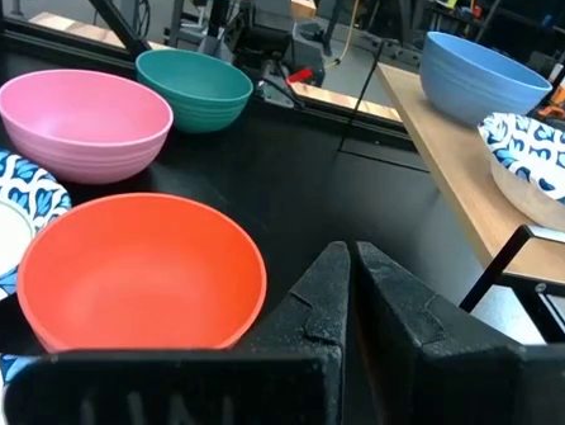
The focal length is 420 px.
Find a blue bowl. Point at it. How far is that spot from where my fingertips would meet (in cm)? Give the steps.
Where the fingertips would meet: at (360, 268), depth ≈ 10.9 cm
Blue bowl: at (478, 84), depth ≈ 42.2 cm
Ahead = object depth - fingertip depth = 42.2 - 10.9 = 31.3 cm
Right of the fingertips ≈ 15.1 cm
Down from the fingertips ≈ -13.4 cm
Total distance = √(ahead² + right² + down²) = √(31.3² + 15.1² + (-13.4)²) = 37.2 cm
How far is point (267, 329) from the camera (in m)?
0.063
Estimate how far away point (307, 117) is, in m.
0.695
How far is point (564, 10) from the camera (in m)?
3.993
